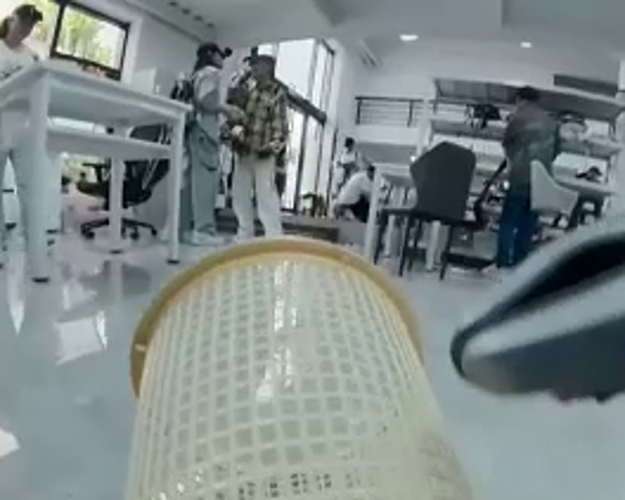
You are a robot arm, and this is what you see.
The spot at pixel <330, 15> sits 4121 millimetres from the camera.
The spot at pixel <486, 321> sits 124 millimetres from the camera.
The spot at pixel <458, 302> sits 1599 millimetres from the camera.
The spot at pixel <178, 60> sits 4736 millimetres from the camera.
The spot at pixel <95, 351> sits 661 millimetres from the camera.
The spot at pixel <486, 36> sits 3646 millimetres from the camera.
